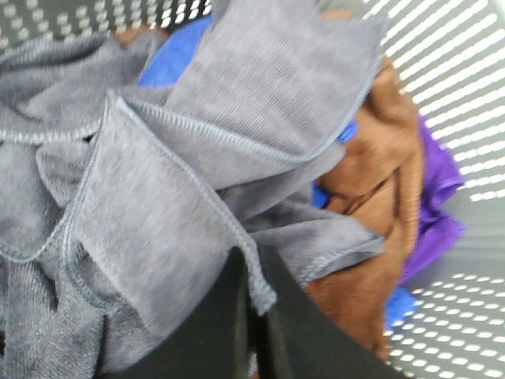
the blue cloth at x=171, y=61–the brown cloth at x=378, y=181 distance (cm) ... 14
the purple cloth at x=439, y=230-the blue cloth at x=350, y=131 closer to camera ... blue cloth
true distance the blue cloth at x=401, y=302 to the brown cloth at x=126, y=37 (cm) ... 25
